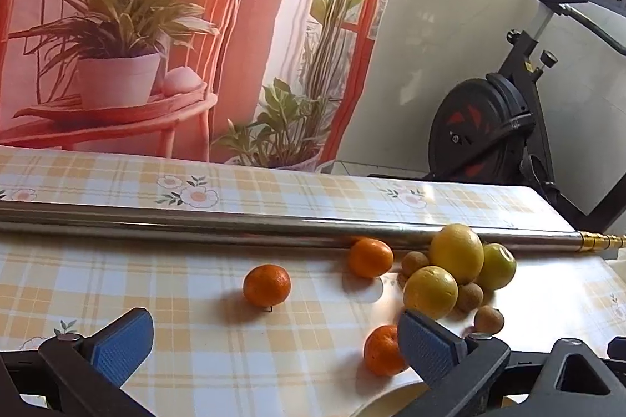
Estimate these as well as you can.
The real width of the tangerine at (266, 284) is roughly 4 cm.
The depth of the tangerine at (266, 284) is 30 cm.
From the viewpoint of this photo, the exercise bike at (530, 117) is 102 cm away.
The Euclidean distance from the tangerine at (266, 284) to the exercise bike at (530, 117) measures 111 cm.
